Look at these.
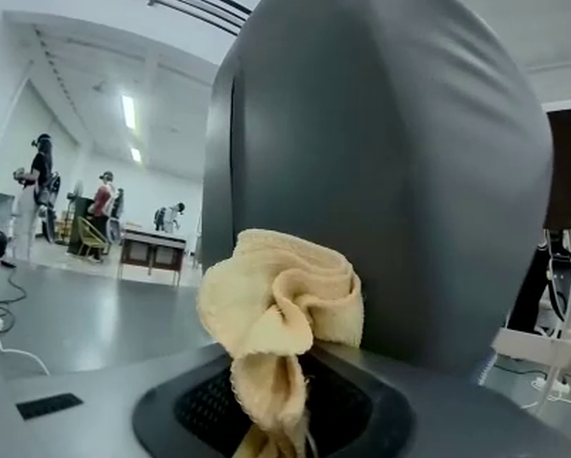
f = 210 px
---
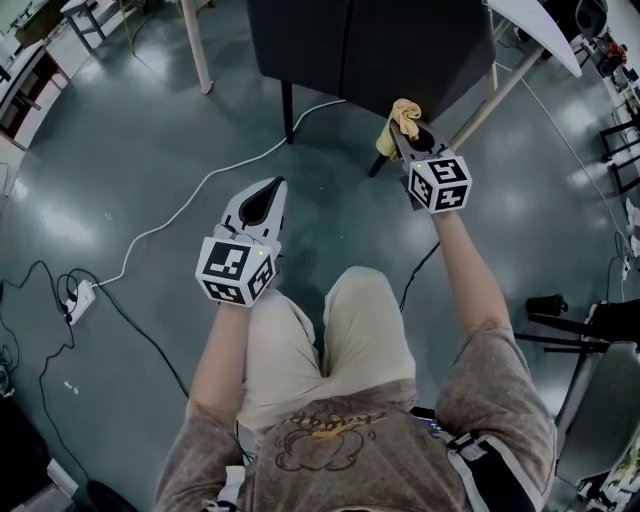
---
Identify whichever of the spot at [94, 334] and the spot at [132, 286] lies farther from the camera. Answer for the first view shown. the spot at [132, 286]
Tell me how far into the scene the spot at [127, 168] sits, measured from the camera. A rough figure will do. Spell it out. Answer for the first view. five hundred thirty-seven centimetres
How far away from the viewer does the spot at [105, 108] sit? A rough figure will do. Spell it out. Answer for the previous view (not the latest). three hundred twenty-three centimetres
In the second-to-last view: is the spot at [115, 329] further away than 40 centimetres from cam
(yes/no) yes
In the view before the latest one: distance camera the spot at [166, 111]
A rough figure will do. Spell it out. three hundred thirty-five centimetres
